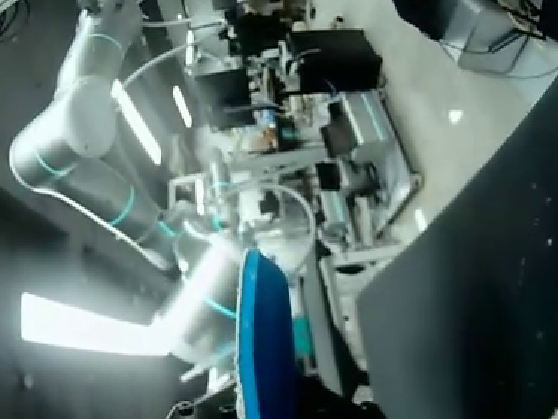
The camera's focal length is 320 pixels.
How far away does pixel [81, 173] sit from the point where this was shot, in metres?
0.44 m
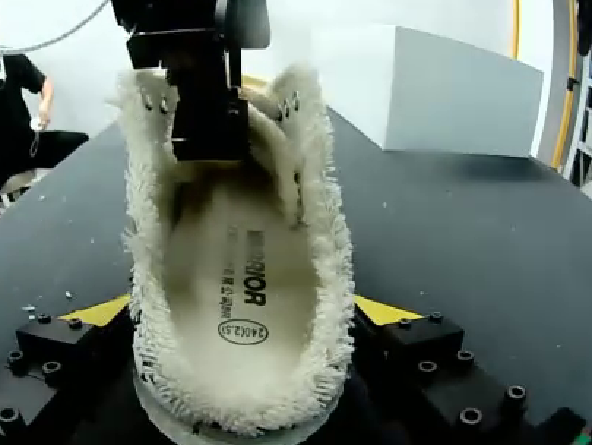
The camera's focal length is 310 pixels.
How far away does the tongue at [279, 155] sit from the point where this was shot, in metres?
0.13 m
